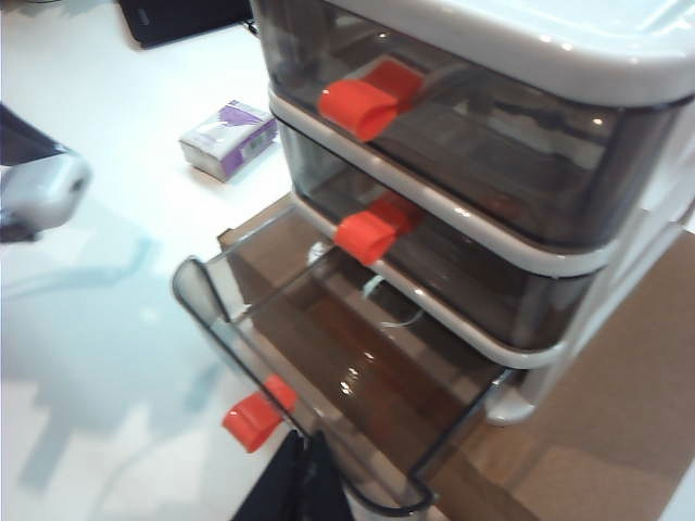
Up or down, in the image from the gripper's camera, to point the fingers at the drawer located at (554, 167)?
Up

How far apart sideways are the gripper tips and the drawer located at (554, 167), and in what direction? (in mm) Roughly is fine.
52 millimeters right

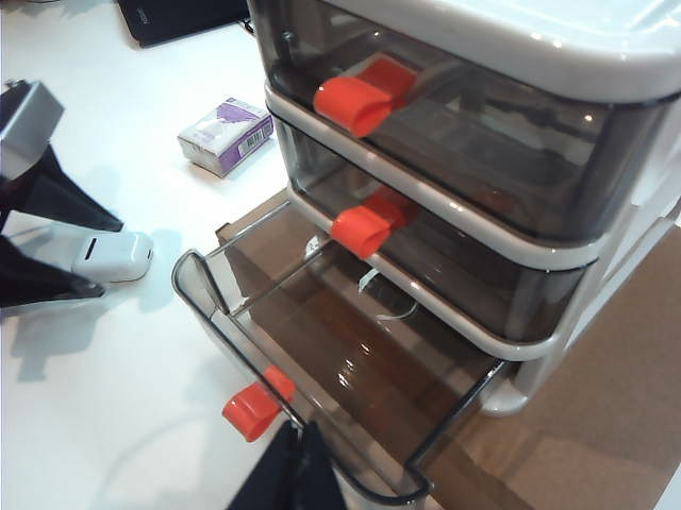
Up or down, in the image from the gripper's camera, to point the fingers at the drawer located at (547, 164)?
Up

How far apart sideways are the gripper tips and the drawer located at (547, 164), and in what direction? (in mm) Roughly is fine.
53 millimeters right

